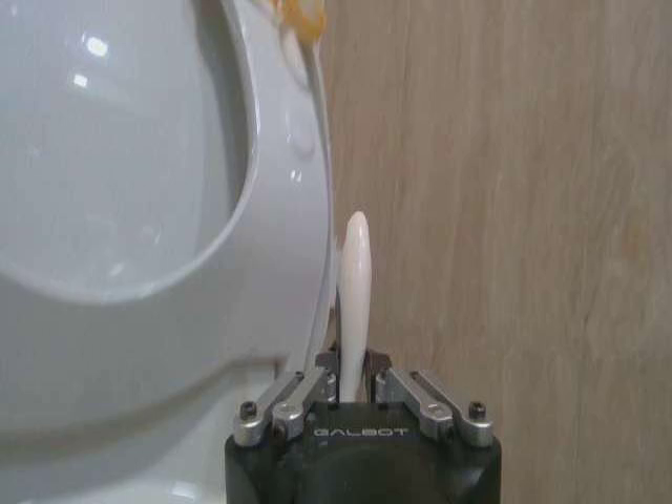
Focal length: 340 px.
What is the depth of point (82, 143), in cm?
24.4
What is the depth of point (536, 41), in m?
0.483
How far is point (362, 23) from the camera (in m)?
0.721
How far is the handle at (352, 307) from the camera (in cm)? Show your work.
Real size ≈ 1.8 cm
Endpoints: (340, 307), (370, 307)
Size in the image = 370 − 340 = 30 px
Distance = focal length × real size ÷ size in the image = 340 × 1.8 ÷ 30 = 20.4 cm
